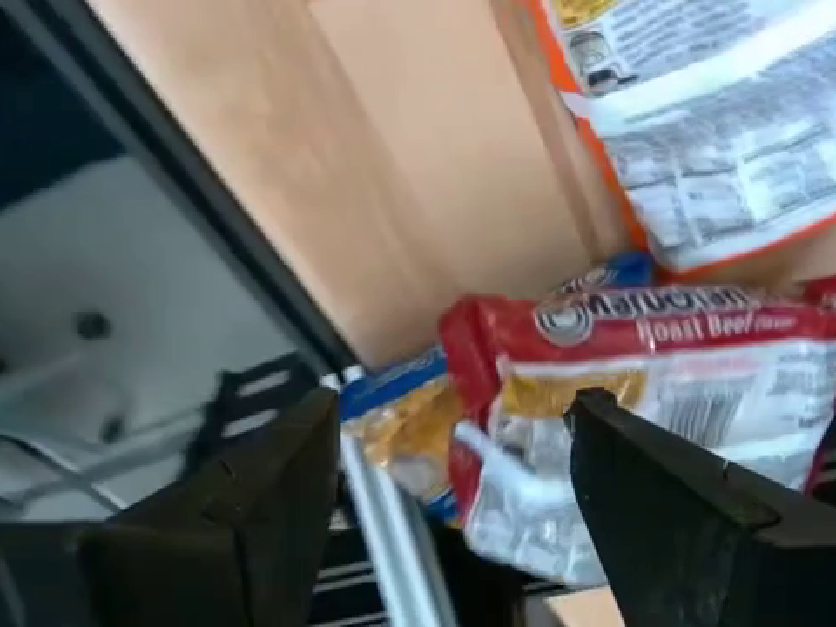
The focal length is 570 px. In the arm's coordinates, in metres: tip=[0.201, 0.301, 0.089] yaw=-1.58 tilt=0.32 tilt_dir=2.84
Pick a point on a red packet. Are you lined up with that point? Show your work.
Red packet: pixel (674, 410)
Going straight down, the gripper lands at: (457, 220)
Error right in the image ~ 0.064 m
Error up in the image ~ -0.036 m
Image right, in the arm's axes = (cos(yaw), sin(yaw)) = (cos(-1.58), sin(-1.58)) = (-0.009, -1.000)
Image up, in the arm's axes = (-sin(yaw), cos(yaw)) = (1.000, -0.009)
Move = error right * image right + error up * image up = 0.064 * (-0.009, -1.000) + (-0.036) * (1.000, -0.009) = (-0.037, -0.064) m
Goal = tip + move = (0.201, 0.301) + (-0.037, -0.064) = (0.164, 0.237) m
Distance to move = sqrt((-0.037)**2 + (-0.064)**2) = 0.074 m
Lined up (within 0.02 m)? 0.074 >= 0.02, so no
